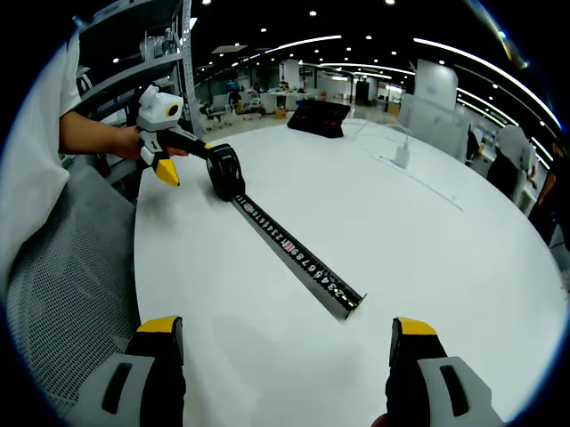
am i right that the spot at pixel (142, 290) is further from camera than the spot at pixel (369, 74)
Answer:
no
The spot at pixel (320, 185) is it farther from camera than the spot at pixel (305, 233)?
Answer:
yes
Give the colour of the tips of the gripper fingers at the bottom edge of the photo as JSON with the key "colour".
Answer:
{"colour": "yellow"}
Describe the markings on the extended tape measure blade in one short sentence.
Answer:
The dark blade is printed with a row of pale numbers and fine graduation lines, with a few reddish marks.
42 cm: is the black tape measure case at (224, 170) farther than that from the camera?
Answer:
no
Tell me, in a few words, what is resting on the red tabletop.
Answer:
The tabletop is white, not red.
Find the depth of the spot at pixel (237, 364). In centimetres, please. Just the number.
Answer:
12.5
